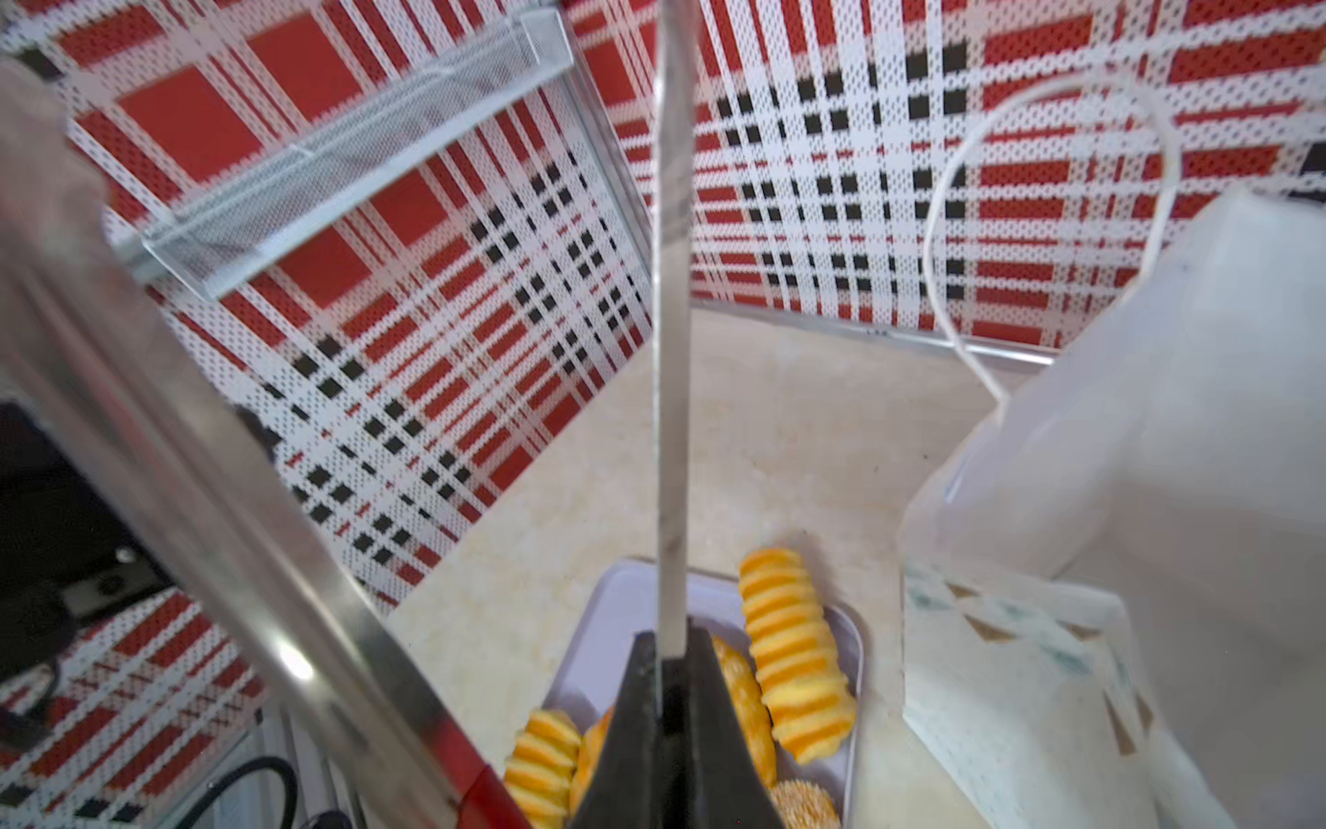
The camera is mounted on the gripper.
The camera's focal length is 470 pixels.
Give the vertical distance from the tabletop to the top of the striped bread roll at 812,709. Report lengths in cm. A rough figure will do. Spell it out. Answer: five centimetres
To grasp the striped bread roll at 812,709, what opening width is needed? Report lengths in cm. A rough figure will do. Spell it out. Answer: six centimetres
